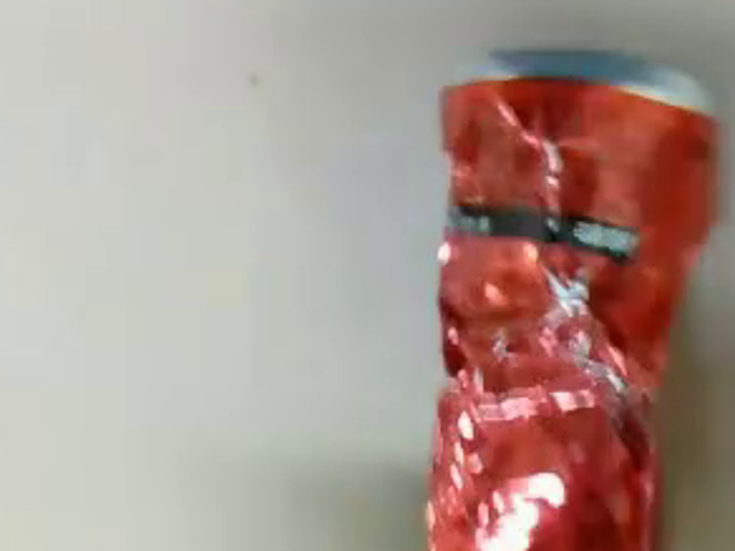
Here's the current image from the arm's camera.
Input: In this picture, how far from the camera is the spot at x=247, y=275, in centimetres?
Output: around 18.5 cm
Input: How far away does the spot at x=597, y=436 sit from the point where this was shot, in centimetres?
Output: around 12.4 cm
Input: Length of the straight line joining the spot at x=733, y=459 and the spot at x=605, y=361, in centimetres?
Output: around 5.2 cm
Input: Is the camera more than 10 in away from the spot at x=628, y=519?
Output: no
